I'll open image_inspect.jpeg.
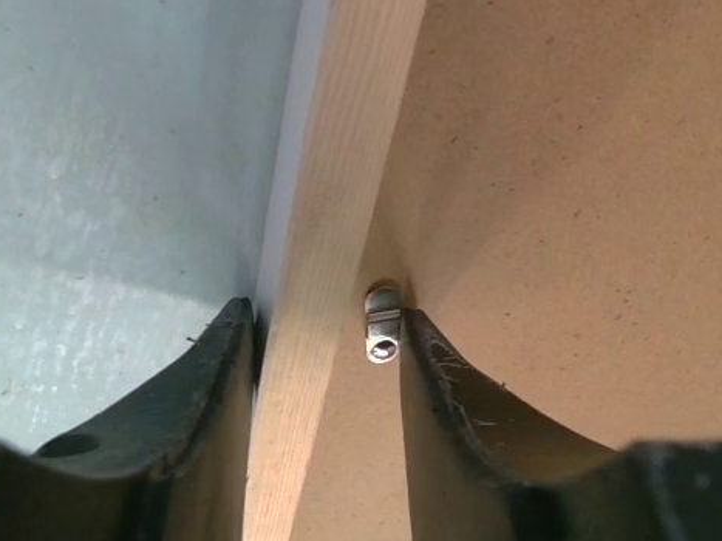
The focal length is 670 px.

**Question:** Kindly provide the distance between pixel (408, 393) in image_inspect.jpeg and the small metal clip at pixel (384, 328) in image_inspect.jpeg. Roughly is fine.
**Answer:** 3 centimetres

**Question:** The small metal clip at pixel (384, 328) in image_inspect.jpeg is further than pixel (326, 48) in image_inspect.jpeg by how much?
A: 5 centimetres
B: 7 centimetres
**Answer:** A

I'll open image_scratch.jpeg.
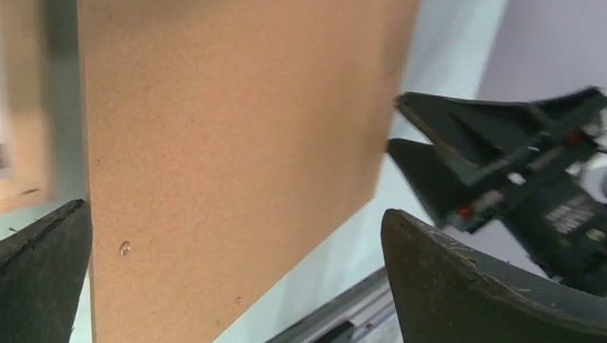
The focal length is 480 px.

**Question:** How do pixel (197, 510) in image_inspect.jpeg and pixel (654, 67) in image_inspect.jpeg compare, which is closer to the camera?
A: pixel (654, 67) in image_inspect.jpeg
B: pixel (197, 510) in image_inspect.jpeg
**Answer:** B

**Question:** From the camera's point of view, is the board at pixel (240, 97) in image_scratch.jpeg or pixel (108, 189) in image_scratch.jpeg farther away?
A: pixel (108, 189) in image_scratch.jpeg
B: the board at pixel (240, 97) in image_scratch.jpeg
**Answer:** B

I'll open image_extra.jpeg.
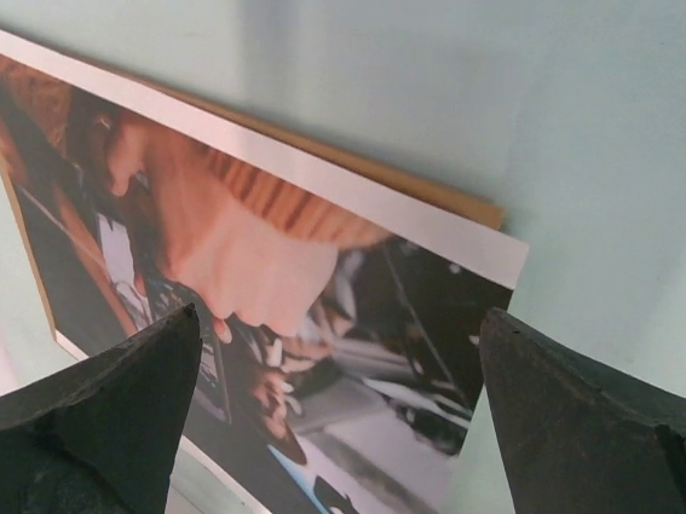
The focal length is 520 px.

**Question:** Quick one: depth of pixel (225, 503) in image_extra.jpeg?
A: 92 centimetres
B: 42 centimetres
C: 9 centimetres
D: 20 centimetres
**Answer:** B

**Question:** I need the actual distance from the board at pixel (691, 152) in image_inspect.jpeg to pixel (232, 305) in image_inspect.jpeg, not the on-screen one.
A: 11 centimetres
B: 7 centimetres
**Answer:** A

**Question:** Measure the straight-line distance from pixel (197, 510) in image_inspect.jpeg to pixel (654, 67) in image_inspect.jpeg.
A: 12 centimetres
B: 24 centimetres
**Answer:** A

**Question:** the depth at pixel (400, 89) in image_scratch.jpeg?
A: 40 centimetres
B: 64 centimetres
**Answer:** A

